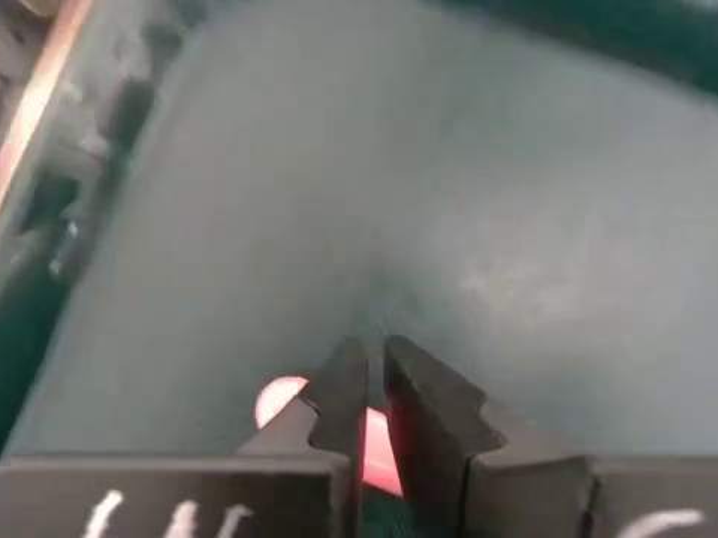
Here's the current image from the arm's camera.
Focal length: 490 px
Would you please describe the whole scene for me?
The view looks down onto a smooth, grey-green surface with darker green edges, like the inside of a bin or tray. At the bottom, two dark gripper fingers reach in over a bright pinkish-red object with a rounded end. The picture is rather blurry, and some indistinct clutter shows at the upper left.

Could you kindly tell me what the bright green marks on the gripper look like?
The marks are white, not green.

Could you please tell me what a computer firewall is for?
A firewall monitors network traffic and blocks connections that aren't allowed.

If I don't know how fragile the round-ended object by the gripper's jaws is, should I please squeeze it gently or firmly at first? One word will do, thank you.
Gently

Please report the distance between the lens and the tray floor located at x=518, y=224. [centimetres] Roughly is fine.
About 14 cm from the camera.

